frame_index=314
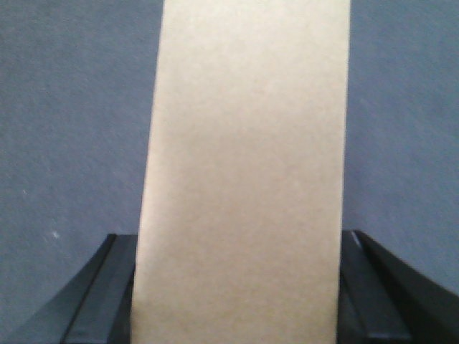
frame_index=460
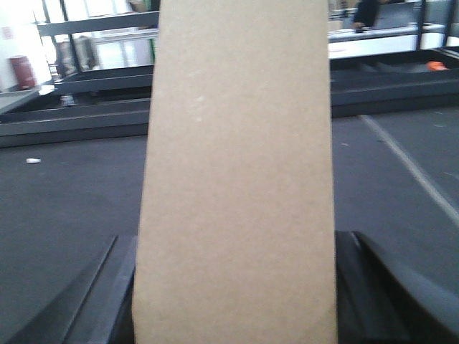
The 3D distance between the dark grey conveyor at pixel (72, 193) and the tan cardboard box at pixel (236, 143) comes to 829mm.
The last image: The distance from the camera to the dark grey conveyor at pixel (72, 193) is 829mm.
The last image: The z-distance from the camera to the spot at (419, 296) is 72mm.
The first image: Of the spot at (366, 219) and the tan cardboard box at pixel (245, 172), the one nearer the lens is the tan cardboard box at pixel (245, 172).
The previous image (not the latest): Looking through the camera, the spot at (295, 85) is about 92mm away.
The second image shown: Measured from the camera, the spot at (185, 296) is 84mm away.
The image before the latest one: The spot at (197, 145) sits 90mm from the camera.
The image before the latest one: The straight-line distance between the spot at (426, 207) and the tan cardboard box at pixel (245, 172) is 280mm.
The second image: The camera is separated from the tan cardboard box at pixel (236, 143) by 91mm.
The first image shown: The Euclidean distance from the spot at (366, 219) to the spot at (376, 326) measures 249mm.
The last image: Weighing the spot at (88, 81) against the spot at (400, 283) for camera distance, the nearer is the spot at (400, 283).
